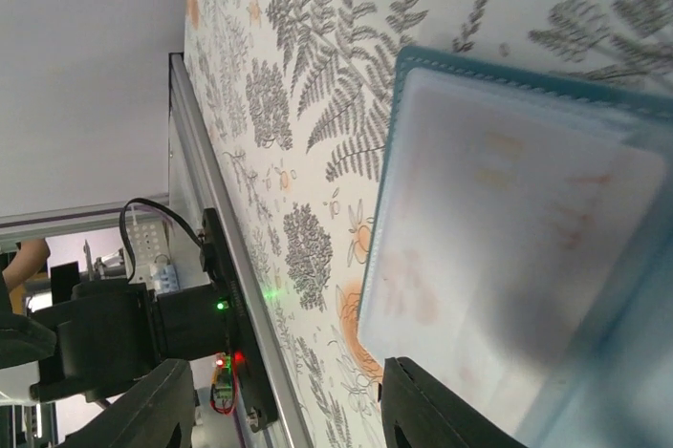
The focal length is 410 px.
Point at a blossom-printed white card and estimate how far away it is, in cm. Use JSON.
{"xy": [517, 190], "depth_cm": 8.3}
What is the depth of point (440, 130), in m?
0.098
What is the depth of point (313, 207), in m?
0.203
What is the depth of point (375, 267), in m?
0.132
